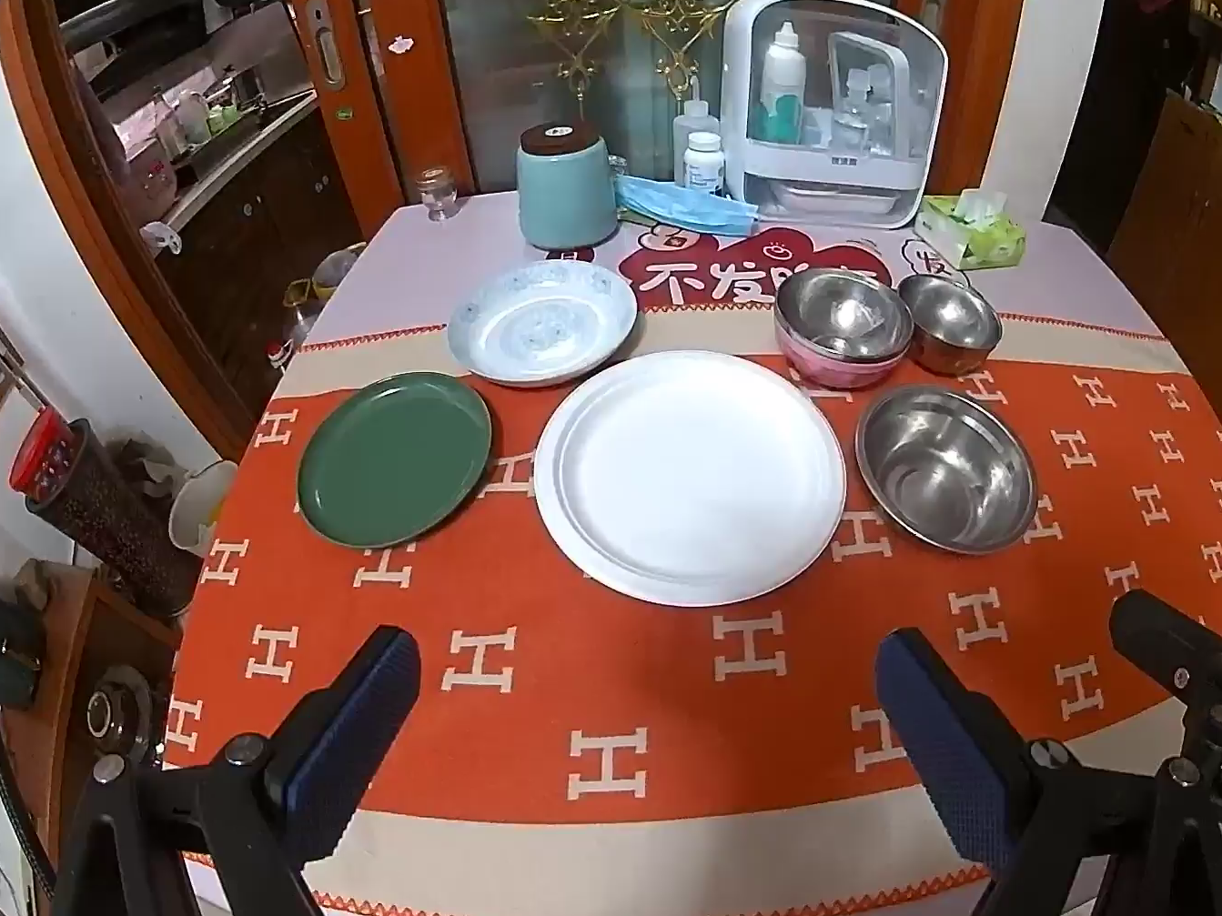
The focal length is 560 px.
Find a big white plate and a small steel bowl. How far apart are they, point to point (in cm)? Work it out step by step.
Big white plate: at (688, 477), depth ≈ 41.0 cm
Small steel bowl: at (945, 468), depth ≈ 40.3 cm
Difference in the image plane ≈ 21.0 cm
Depth difference = 41.0 - 40.3 = 0.7 cm
Distance = √(difference in the image plane² + depth difference²) = √(21.0² + 0.7²) = 21.0 cm
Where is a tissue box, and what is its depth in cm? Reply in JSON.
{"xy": [991, 243], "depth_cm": 54.8}
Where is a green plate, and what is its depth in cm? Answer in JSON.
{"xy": [399, 452], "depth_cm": 43.0}
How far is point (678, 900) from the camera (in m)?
0.247
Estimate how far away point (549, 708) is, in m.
0.317
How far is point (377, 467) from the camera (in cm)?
42.4
